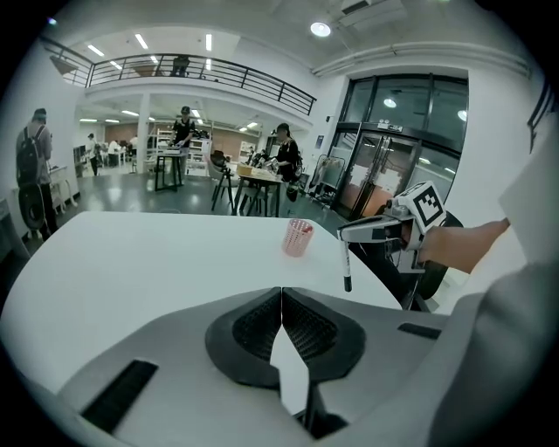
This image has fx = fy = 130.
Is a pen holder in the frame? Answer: Yes
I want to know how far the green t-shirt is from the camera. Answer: This photo doesn't show any green t-shirt.
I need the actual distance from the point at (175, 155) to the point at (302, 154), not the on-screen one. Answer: Roughly 4.17 m in a straight line.
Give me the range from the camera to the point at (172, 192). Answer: Its depth is about 2.22 m.
